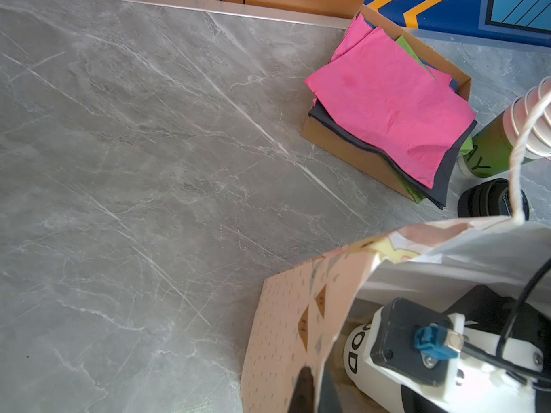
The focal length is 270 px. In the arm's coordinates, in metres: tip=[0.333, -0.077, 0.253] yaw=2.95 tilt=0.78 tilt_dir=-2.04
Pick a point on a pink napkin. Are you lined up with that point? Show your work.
Pink napkin: pixel (382, 98)
Spot straight below the gripper: (257, 332)
Offset right in the picture ≈ 0.159 m
Offset up in the picture ≈ 0.296 m
Picture right, in the arm's axes = (cos(yaw), sin(yaw)) = (cos(2.95), sin(2.95)) = (-0.982, 0.190)
Picture up, in the arm's axes = (-sin(yaw), cos(yaw)) = (-0.190, -0.982)
Move = offset right × picture right + offset up × picture up = 0.159 × (-0.982, 0.190) + 0.296 × (-0.190, -0.982) = (-0.212, -0.260) m
Goal = tip + move = (0.333, -0.077) + (-0.212, -0.260) = (0.121, -0.337) m
Length of the move = √((-0.212)² + (-0.260)²) = 0.335 m
Lined up (within 0.02 m)? 0.335 ≥ 0.02, so no
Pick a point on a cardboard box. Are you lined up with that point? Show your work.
Cardboard box: pixel (366, 161)
Spot straight below the gripper: (257, 332)
Offset right in the picture ≈ 0.138 m
Offset up in the picture ≈ 0.210 m
Picture right, in the arm's axes = (cos(yaw), sin(yaw)) = (cos(2.95), sin(2.95)) = (-0.982, 0.190)
Picture up, in the arm's axes = (-sin(yaw), cos(yaw)) = (-0.190, -0.982)
Move = offset right × picture right + offset up × picture up = 0.138 × (-0.982, 0.190) + 0.210 × (-0.190, -0.982) = (-0.175, -0.180) m
Goal = tip + move = (0.333, -0.077) + (-0.175, -0.180) = (0.158, -0.257) m
Length of the move = √((-0.175)² + (-0.180)²) = 0.251 m
Lined up (within 0.02 m)? 0.251 ≥ 0.02, so no
